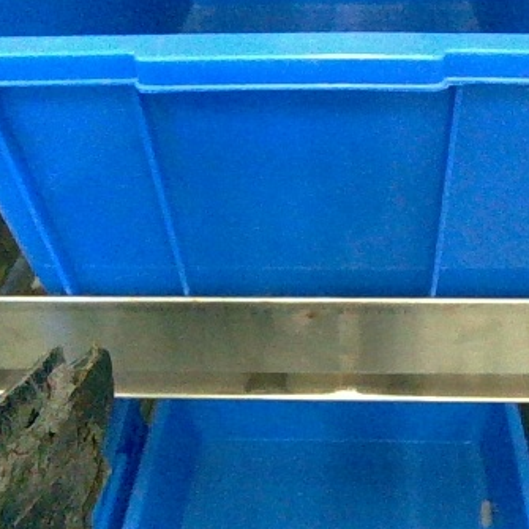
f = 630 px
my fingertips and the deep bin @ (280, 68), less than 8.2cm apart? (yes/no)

No

